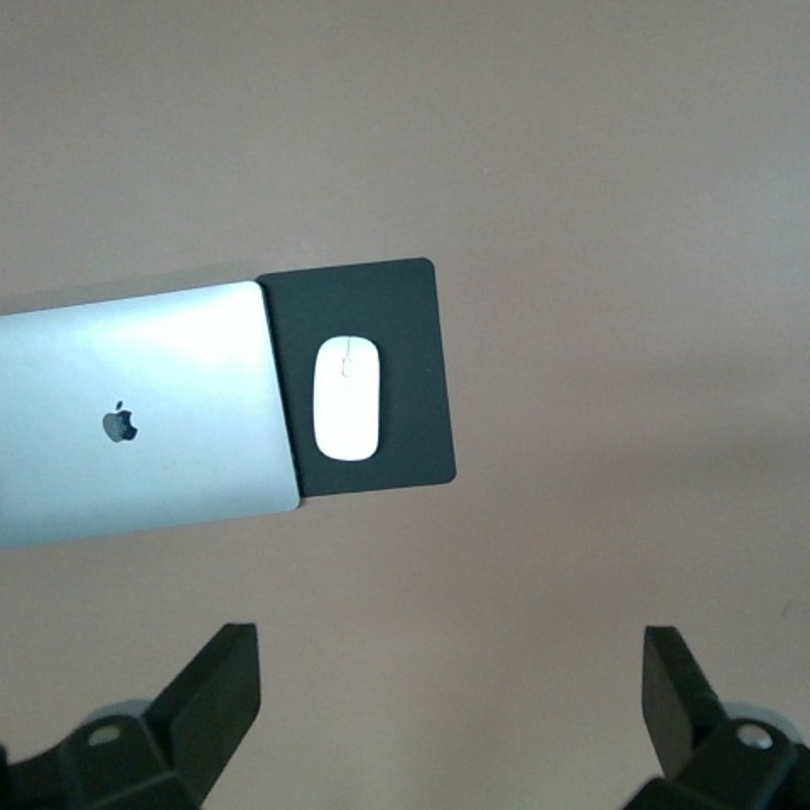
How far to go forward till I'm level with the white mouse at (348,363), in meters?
Something like 0.423m.
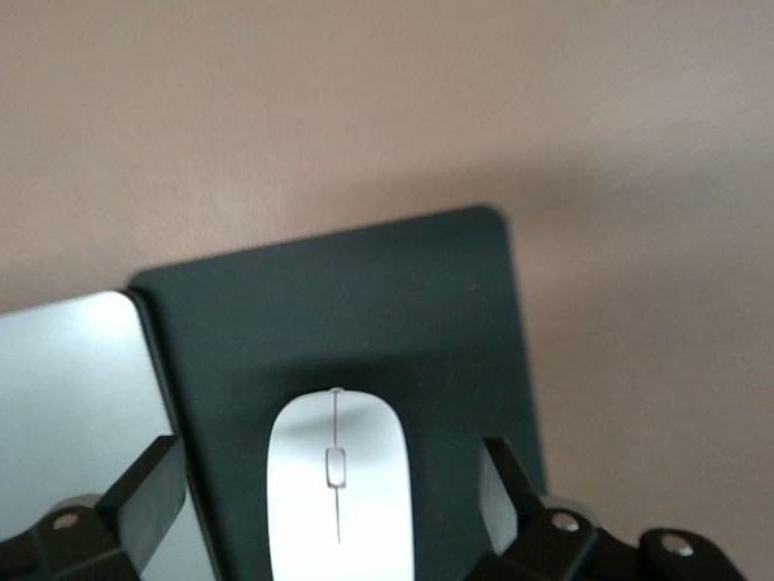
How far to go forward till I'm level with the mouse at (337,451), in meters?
Something like 0.033m.
